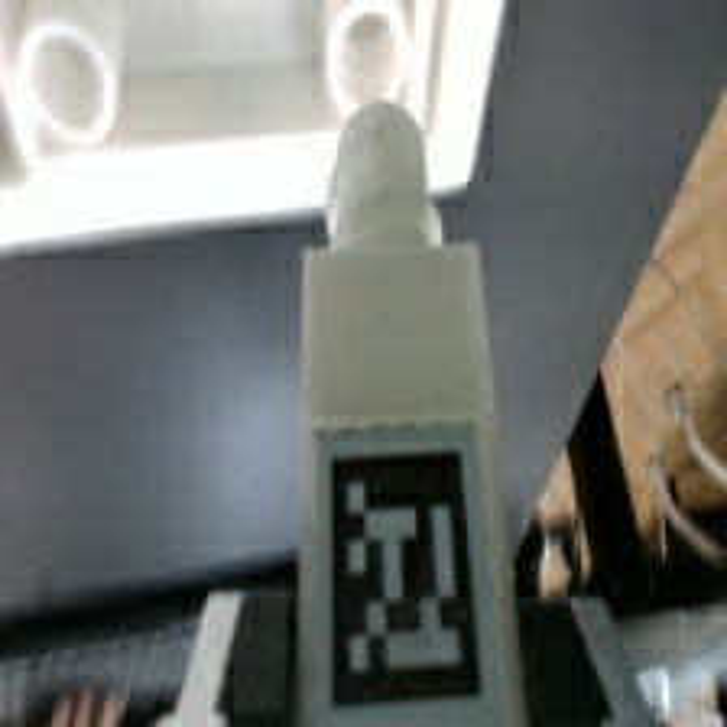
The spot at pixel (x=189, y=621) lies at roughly 47 centimeters from the camera.
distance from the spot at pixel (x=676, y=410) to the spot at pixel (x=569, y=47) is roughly 187 centimeters
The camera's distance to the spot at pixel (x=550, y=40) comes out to 24 centimeters.
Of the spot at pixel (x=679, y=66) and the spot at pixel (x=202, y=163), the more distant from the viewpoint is the spot at pixel (x=679, y=66).
